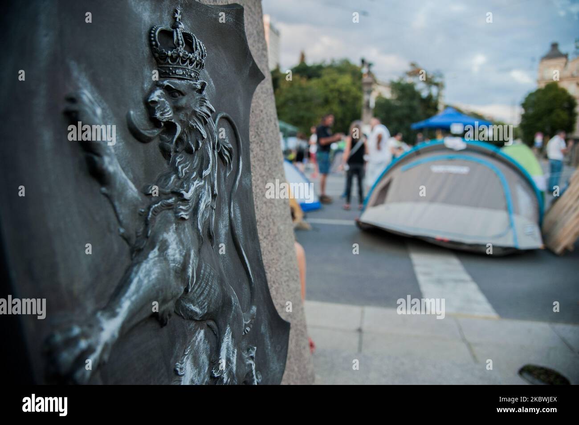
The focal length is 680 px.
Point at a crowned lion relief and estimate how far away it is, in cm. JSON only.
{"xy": [165, 220], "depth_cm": 138.4}
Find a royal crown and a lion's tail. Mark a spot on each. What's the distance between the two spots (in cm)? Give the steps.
Royal crown: pixel (177, 52), depth: about 143.6 cm
Lion's tail: pixel (235, 214), depth: about 169.5 cm
Offset in the image plane: about 35.8 cm
Depth offset = 169.5 - 143.6 = 25.9 cm
Total distance = sqrt(offset in the image plane^2 + depth offset^2) = sqrt(35.8^2 + 25.9^2) = 44.2 cm
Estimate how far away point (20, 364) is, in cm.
117.3
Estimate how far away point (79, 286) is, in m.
1.231
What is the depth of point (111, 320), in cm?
126.1
